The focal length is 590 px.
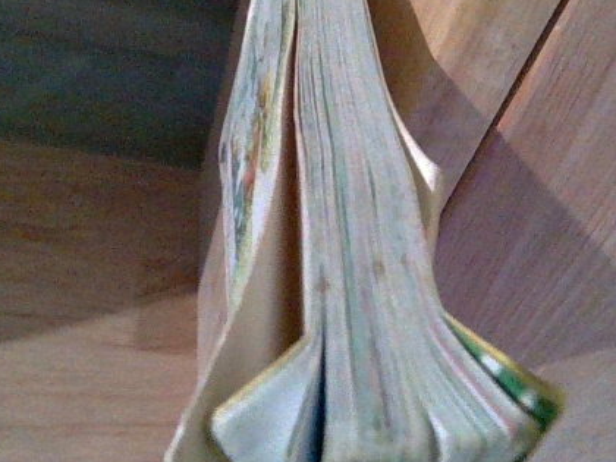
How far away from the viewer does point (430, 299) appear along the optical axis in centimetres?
6.6

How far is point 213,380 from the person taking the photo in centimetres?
6.5

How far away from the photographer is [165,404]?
0.309 metres

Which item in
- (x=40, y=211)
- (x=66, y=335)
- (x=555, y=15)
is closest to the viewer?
(x=555, y=15)

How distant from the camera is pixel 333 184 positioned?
0.071m

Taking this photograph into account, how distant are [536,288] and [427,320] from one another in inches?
3.71

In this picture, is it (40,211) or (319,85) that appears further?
(40,211)

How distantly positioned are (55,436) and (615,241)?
10.06 inches

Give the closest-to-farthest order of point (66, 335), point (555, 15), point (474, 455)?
point (474, 455), point (555, 15), point (66, 335)

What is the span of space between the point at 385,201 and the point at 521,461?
31mm

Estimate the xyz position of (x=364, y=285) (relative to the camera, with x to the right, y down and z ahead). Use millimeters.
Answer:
(6, 6, 66)

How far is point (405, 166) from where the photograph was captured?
73 mm

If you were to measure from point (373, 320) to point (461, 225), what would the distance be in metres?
0.072

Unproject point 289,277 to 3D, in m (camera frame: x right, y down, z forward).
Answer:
(-0.002, 0.006, 0.073)

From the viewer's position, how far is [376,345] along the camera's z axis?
0.205 ft

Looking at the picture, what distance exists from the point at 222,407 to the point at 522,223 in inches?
3.64

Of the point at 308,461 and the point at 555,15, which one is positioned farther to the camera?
the point at 555,15

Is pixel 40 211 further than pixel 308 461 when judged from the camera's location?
Yes

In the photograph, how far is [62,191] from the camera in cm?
41.3

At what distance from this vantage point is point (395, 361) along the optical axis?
62mm

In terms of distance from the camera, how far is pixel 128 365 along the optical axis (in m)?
0.319

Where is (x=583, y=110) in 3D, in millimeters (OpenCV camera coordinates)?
(52, -23, 114)

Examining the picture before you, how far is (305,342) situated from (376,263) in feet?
0.041
